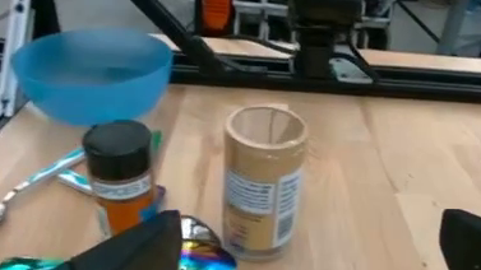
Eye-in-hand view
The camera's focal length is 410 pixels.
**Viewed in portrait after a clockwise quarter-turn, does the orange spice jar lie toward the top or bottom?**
top

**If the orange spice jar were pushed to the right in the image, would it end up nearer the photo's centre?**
yes

